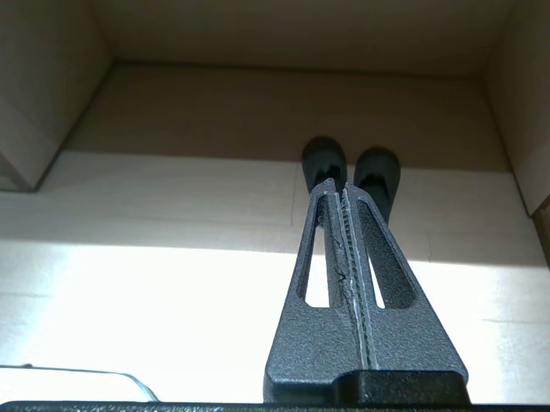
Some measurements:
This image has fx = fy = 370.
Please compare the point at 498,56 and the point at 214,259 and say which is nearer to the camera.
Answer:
point at 214,259
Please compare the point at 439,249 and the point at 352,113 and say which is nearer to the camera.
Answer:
point at 439,249
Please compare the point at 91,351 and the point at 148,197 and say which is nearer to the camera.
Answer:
point at 91,351
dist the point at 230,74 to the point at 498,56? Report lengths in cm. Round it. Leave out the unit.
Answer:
79
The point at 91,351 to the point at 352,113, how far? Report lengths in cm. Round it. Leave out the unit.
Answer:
84
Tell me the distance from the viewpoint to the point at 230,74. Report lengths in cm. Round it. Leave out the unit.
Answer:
116
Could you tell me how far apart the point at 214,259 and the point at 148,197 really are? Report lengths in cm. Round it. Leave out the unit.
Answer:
24
